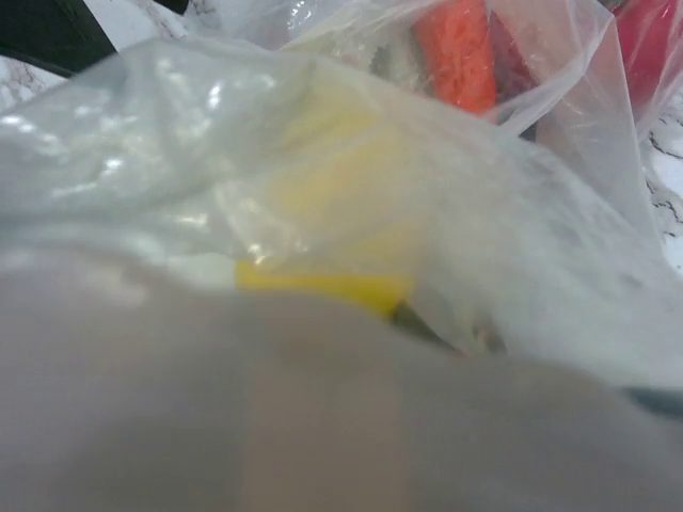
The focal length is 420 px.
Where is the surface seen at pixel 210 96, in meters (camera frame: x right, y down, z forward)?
(-0.084, -0.102, 0.262)

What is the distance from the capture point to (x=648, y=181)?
200 mm

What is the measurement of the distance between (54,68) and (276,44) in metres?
0.133

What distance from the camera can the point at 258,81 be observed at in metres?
0.253

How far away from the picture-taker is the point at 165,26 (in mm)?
262

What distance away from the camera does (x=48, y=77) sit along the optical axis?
28.4 centimetres

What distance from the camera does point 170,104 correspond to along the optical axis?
0.267 metres

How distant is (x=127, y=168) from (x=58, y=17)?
0.153 metres

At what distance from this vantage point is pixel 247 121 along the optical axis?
25.7 centimetres

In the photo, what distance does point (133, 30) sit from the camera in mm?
268

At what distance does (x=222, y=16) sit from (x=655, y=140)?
24.8 centimetres

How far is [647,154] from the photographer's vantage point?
0.200m

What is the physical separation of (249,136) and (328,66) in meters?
0.063

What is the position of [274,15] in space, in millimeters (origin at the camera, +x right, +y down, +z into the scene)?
(-41, -144, 246)

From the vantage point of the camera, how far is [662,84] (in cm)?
19.9

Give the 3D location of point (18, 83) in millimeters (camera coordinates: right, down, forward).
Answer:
(-228, -122, 290)
